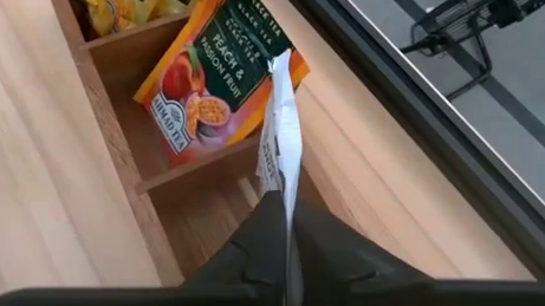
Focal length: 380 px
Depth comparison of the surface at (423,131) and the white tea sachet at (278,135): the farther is the surface at (423,131).
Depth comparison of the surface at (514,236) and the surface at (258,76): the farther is the surface at (514,236).
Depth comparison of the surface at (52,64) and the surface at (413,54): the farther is the surface at (413,54).
